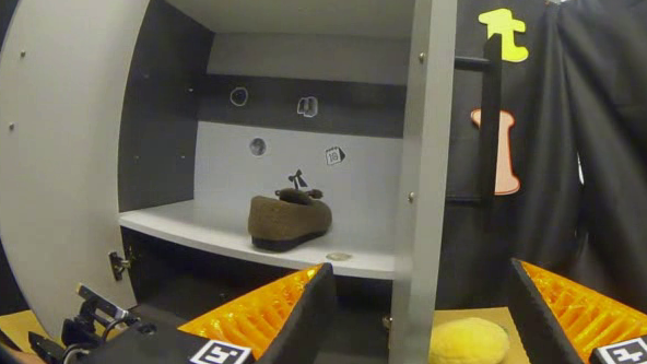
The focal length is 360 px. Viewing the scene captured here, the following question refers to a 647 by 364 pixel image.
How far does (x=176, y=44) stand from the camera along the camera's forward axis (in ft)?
2.056

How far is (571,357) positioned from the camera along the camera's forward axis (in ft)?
0.223

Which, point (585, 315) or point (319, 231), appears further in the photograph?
point (319, 231)

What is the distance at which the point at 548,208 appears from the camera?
0.972m

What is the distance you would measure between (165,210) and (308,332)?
2.000ft

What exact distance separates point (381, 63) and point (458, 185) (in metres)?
0.536

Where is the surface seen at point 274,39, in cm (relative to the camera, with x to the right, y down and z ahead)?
(-12.8, -35.8, 73.9)

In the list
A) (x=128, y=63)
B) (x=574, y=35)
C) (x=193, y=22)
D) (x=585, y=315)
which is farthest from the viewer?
(x=574, y=35)

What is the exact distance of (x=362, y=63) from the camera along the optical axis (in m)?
0.701

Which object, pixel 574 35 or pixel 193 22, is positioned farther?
pixel 574 35

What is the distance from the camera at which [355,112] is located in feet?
2.336

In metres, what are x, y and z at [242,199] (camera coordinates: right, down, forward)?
(-0.186, 0.049, 0.779)

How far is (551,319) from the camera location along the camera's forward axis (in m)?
0.089

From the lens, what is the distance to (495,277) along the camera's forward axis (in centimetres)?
101.9

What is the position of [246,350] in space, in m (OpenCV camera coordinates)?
(-0.025, 0.055, 0.088)

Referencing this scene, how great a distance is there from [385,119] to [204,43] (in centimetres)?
47.0

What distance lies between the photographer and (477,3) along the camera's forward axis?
998 millimetres

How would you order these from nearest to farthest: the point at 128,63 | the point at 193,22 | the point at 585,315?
the point at 585,315 < the point at 128,63 < the point at 193,22

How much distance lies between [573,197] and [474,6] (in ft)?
2.813

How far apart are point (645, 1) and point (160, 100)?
1.299m

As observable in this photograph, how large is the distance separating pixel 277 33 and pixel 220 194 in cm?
43.3

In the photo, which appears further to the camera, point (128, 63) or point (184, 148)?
point (184, 148)

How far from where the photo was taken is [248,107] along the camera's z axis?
2.501 feet
